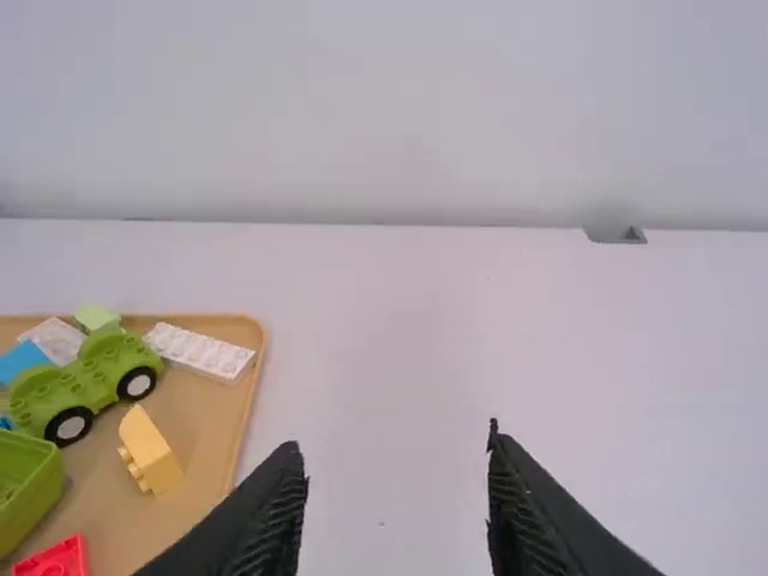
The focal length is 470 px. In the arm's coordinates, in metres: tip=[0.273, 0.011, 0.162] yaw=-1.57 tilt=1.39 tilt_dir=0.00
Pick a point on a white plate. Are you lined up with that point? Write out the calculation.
White plate: pixel (202, 351)
Going straight down, the gripper lands: below the picture
Gap right in the picture ~ -0.156 m
Gap up in the picture ~ 0.219 m
Picture right, in the arm's axes = (cos(yaw), sin(yaw)) = (cos(-1.57), sin(-1.57)) = (0.001, -1.000)
Picture up, in the arm's axes = (-sin(yaw), cos(yaw)) = (1.000, 0.001)
Move = gap right * picture right + gap up * picture up = -0.156 * (0.001, -1.000) + 0.219 * (1.000, 0.001) = (0.219, 0.156) m
New position = tip + move = (0.273, 0.011) + (0.219, 0.156) = (0.492, 0.167) m
Length of the move = sqrt(0.219**2 + 0.156**2) = 0.269 m
Lined up (within 0.02 m)? 0.269 >= 0.02, so no
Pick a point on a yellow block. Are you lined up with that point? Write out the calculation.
Yellow block: pixel (150, 451)
Going straight down, the gripper lands: below the picture
Gap right in the picture ~ -0.149 m
Gap up in the picture ~ 0.114 m
Picture right, in the arm's axes = (cos(yaw), sin(yaw)) = (cos(-1.57), sin(-1.57)) = (0.001, -1.000)
Picture up, in the arm's axes = (-sin(yaw), cos(yaw)) = (1.000, 0.001)
Move = gap right * picture right + gap up * picture up = -0.149 * (0.001, -1.000) + 0.114 * (1.000, 0.001) = (0.114, 0.149) m
New position = tip + move = (0.273, 0.011) + (0.114, 0.149) = (0.387, 0.160) m
Length of the move = sqrt(0.114**2 + 0.149**2) = 0.188 m
Lined up (within 0.02 m)? 0.188 >= 0.02, so no
